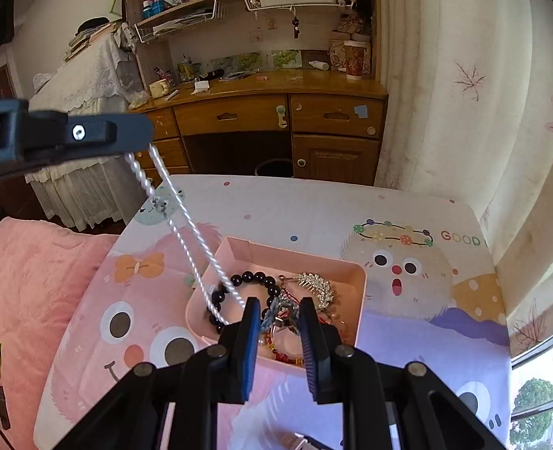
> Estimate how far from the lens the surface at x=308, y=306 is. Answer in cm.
10.7cm or so.
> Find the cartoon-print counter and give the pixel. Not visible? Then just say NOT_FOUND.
x=317, y=213
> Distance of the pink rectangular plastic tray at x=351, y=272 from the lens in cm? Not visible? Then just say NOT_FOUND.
Roughly 27.1cm from the viewpoint.
